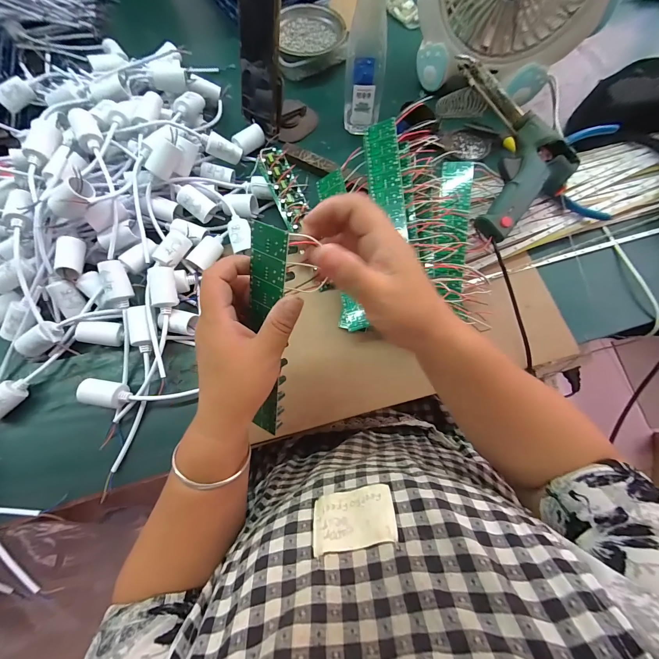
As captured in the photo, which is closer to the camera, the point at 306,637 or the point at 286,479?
the point at 306,637

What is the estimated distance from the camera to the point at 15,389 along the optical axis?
35.6cm

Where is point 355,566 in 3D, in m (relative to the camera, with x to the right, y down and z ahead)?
(0.017, 0.153, 0.199)

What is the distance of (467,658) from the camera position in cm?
15.0

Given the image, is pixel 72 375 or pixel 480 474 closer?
pixel 480 474

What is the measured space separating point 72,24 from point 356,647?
0.903 metres

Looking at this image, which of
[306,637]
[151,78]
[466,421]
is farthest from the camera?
[151,78]

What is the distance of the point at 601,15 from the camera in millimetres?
380

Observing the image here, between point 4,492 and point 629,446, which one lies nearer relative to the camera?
point 4,492

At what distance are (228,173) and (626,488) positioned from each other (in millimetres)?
525

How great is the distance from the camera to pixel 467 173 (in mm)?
372

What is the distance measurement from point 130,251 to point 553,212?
1.766ft

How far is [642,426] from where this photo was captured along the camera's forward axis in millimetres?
966

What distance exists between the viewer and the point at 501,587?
16.5 centimetres

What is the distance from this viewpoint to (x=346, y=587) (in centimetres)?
19.1

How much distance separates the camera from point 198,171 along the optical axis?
43.3cm

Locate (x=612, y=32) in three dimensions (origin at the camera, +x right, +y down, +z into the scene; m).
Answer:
(0.504, -0.528, 0.548)

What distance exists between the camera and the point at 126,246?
383 mm

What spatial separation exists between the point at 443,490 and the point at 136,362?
371 millimetres

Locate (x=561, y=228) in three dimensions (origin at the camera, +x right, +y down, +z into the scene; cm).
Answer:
(30.0, -13.1, 40.0)

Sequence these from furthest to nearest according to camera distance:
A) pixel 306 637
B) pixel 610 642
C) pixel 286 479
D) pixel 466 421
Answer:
pixel 286 479 > pixel 466 421 > pixel 306 637 > pixel 610 642

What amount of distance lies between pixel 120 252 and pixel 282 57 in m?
0.421

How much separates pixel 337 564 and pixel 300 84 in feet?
2.097
